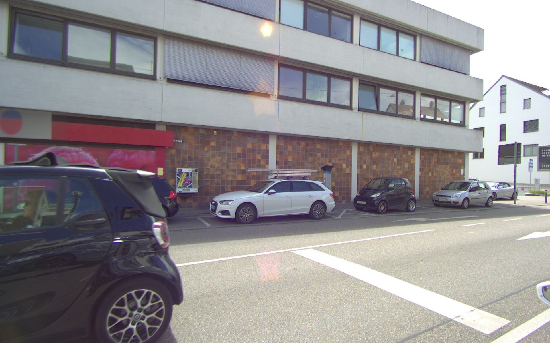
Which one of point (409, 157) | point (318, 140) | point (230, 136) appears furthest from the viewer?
point (409, 157)

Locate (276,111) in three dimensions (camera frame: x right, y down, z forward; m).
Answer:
(-0.04, -2.91, 13.72)

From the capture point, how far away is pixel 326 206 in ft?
34.9

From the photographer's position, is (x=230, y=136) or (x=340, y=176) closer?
(x=230, y=136)

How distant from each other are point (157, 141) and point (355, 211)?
29.0ft

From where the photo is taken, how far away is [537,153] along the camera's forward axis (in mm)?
32780

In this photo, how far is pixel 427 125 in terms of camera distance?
18365 mm

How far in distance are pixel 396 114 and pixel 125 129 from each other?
1534cm

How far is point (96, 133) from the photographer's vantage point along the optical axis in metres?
10.8

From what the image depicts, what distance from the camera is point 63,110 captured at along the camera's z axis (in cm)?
1012

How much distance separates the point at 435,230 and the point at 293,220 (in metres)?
4.31

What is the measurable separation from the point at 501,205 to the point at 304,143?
1165 centimetres

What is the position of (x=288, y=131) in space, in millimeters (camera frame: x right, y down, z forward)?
(543, -2006, 13968)

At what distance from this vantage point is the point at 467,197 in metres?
15.3

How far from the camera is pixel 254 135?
1384 centimetres

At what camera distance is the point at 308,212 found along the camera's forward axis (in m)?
10.3

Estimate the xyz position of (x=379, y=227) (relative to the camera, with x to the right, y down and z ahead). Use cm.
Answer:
(308, 155, 849)

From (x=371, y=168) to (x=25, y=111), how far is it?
15.9 metres

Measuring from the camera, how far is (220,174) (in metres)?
13.1

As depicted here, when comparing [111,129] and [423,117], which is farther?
[423,117]

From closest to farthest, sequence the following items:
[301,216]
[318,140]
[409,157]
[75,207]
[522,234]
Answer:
[75,207], [522,234], [301,216], [318,140], [409,157]

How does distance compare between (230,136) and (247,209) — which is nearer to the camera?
(247,209)

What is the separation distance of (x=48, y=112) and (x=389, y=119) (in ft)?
54.1
